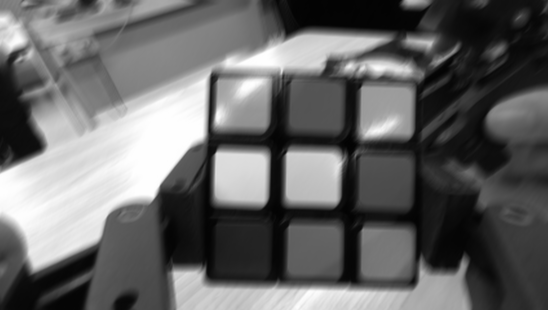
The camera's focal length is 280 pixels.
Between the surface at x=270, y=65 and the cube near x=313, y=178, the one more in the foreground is the cube near x=313, y=178.
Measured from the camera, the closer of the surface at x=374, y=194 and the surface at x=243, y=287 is the surface at x=374, y=194.
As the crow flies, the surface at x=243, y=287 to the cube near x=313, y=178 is 130mm.
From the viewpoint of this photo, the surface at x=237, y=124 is 82mm away.
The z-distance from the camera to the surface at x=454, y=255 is 74mm.
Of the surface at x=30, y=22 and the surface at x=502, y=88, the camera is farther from the surface at x=30, y=22.
